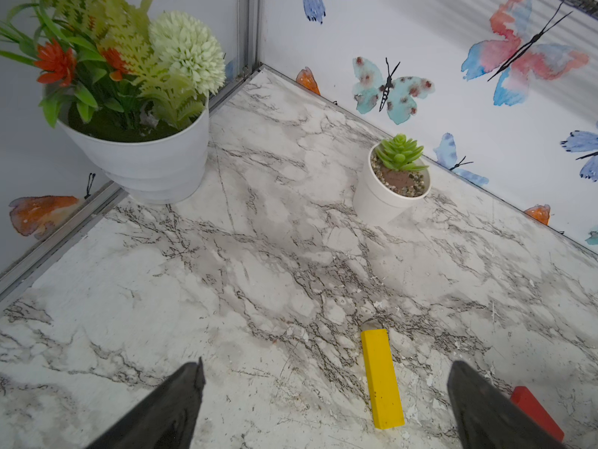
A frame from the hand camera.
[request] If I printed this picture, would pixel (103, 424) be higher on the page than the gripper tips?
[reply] No.
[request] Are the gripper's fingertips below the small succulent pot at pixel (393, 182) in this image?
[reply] Yes.
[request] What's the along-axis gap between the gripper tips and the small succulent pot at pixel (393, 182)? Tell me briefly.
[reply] Approx. 10.1 inches.
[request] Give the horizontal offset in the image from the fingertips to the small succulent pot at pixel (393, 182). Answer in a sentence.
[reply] It's 3.8 inches right.
